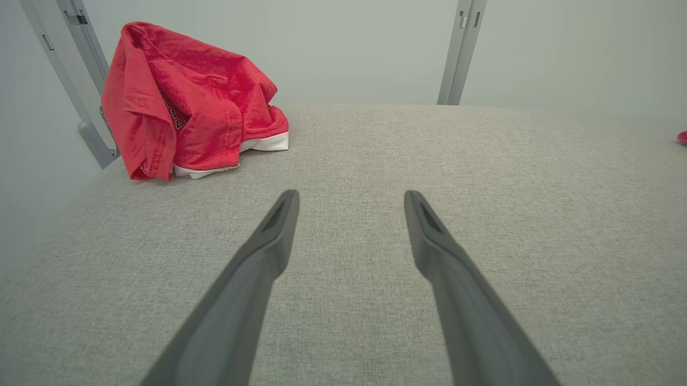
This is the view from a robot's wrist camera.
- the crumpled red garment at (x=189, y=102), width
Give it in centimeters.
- 17.1 centimetres
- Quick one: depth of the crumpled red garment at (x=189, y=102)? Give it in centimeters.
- 24.8 centimetres
